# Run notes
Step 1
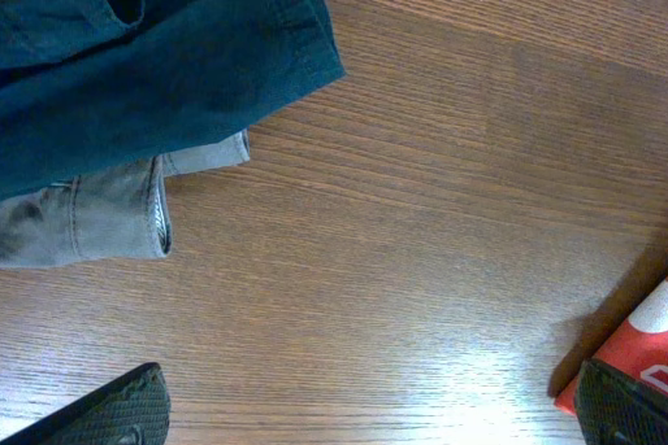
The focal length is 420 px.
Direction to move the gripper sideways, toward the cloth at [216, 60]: left.
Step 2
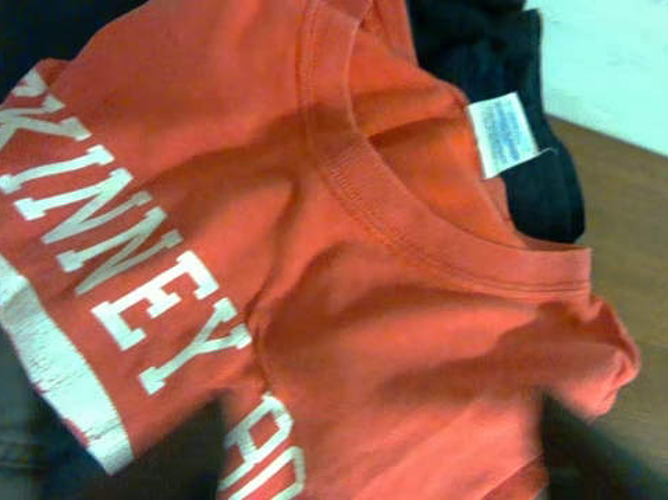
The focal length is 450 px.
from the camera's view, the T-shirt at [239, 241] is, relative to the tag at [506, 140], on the left.
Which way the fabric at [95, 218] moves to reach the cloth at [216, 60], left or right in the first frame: right.
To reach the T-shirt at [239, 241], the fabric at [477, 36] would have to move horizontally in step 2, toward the left.
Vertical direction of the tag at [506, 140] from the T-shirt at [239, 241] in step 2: up
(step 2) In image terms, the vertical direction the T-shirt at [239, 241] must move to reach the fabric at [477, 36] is up.
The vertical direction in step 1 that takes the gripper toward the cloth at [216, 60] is up.
